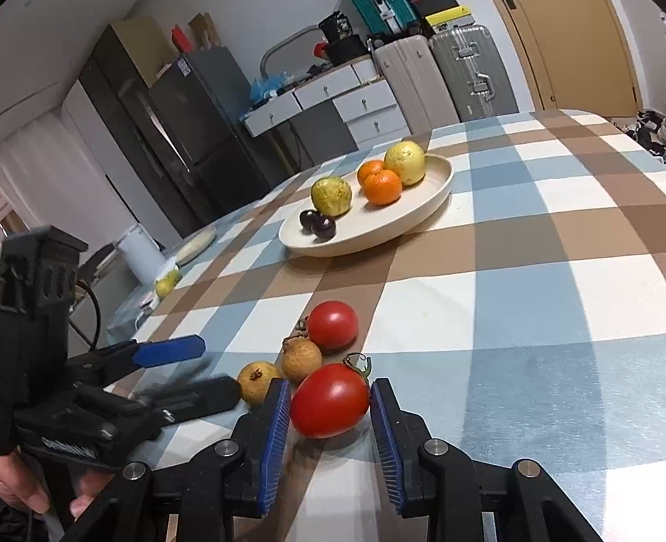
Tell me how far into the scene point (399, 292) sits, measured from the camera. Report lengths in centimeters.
Somewhere near 20.9cm.
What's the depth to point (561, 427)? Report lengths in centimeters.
Approximately 9.0cm.
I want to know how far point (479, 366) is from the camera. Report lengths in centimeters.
I'd estimate 13.6cm.
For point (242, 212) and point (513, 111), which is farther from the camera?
Point (513, 111) lies farther out.
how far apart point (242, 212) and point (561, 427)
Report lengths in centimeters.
Roughly 115.1cm.
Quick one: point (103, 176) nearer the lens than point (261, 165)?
No
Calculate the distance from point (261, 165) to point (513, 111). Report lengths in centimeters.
I'd say 166.7cm.
